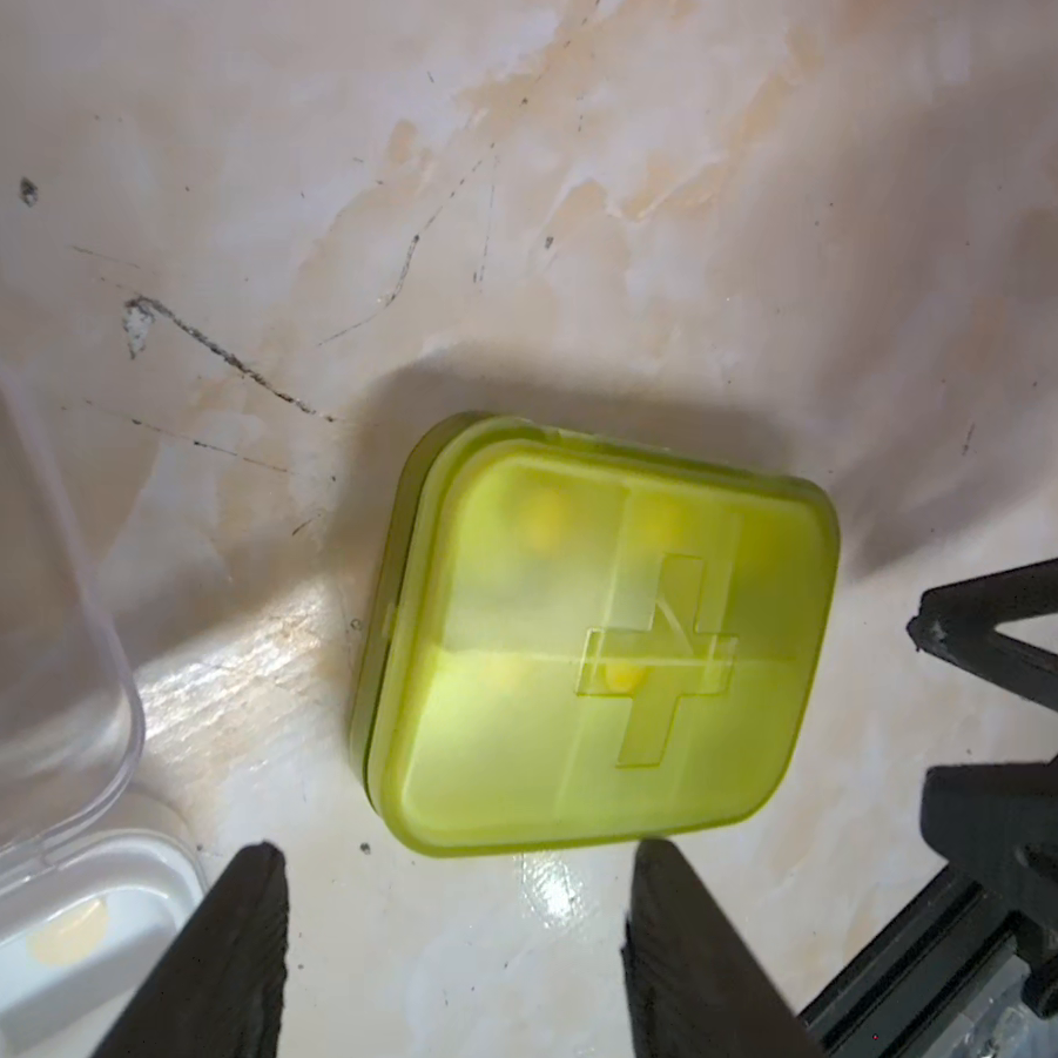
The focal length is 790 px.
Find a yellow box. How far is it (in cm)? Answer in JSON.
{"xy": [599, 614], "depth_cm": 13.8}
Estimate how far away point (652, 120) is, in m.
0.150
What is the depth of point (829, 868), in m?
0.222
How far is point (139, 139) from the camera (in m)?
0.110
